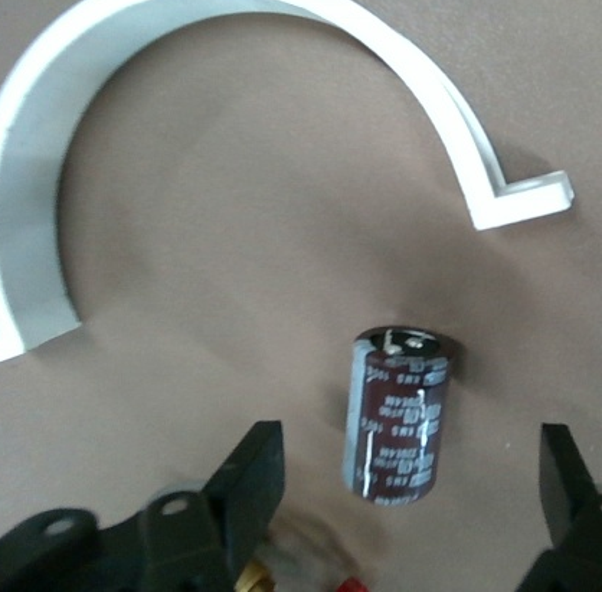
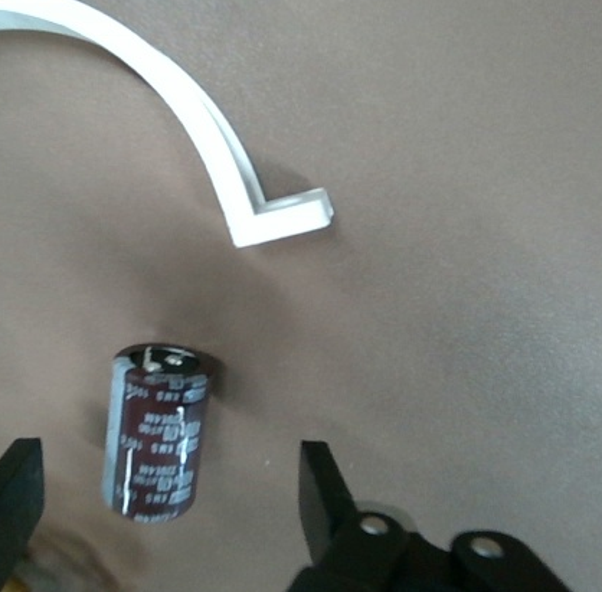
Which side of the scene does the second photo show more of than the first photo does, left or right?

right

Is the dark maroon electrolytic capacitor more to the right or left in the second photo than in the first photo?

left

